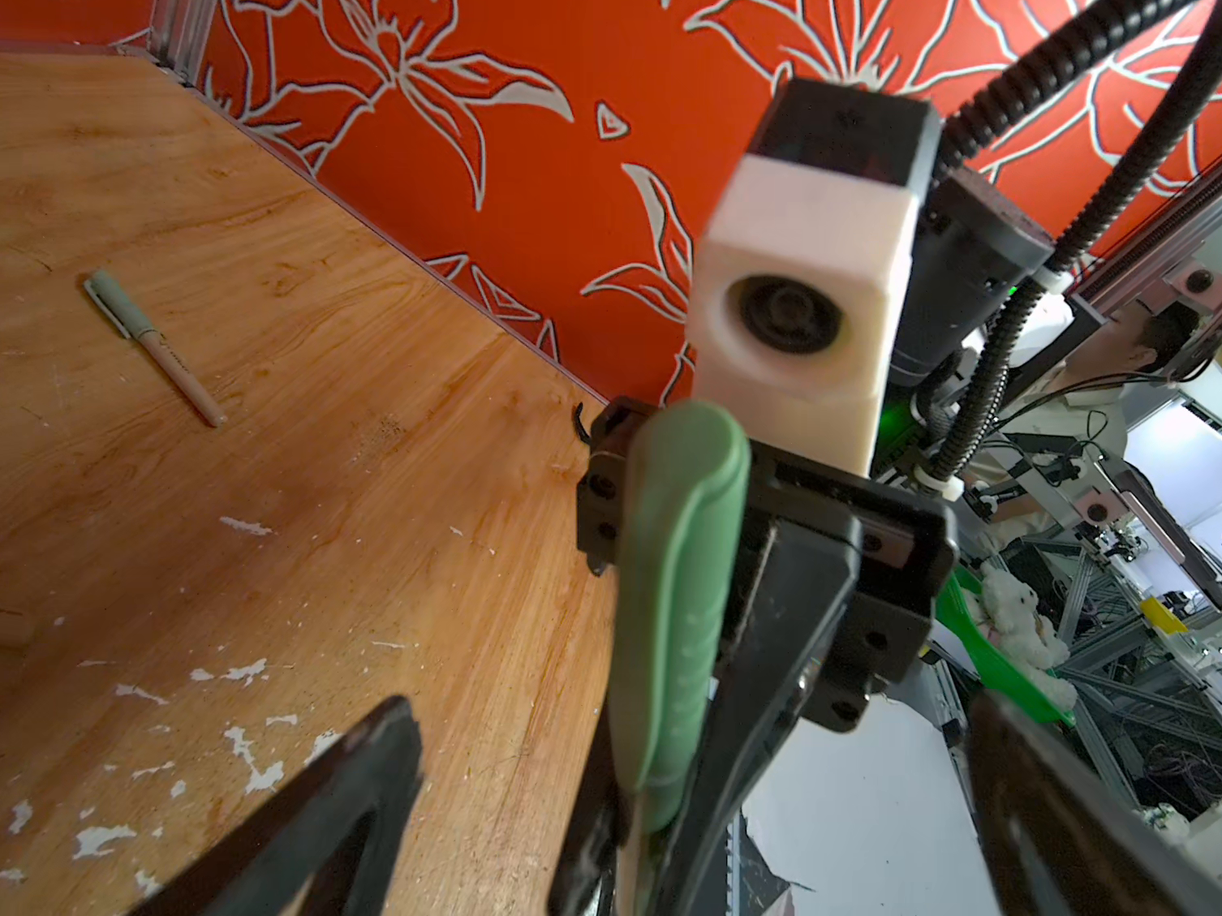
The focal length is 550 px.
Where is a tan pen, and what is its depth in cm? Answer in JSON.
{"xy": [105, 292], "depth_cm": 38.3}
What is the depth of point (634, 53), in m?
0.605
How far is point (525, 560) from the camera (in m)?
0.481
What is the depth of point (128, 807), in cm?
24.7
